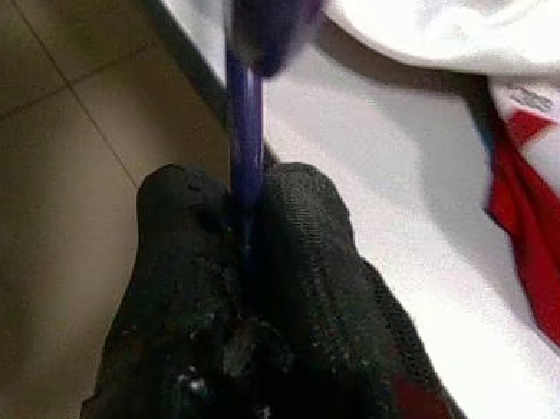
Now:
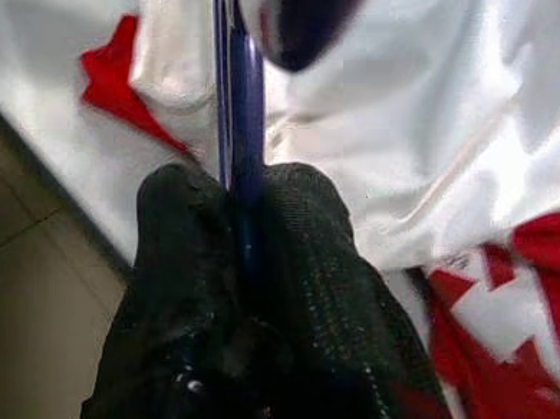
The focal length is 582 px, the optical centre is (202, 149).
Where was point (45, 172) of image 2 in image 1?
out of view
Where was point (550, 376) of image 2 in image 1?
out of view
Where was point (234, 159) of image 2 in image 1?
on the gripper
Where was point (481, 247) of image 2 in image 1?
out of view
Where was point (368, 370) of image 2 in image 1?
on the gripper
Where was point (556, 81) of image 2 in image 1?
out of view
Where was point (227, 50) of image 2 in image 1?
on the gripper
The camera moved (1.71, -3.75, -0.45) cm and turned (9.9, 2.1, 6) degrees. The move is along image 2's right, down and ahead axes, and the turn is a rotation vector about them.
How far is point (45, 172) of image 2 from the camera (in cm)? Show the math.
Same point in image 1: out of view, so can't triangulate
Depth by eye ≈ 21.6 cm
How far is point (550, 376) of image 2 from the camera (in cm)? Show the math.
Same point in image 1: out of view, so can't triangulate
Depth by eye ≈ 20.6 cm
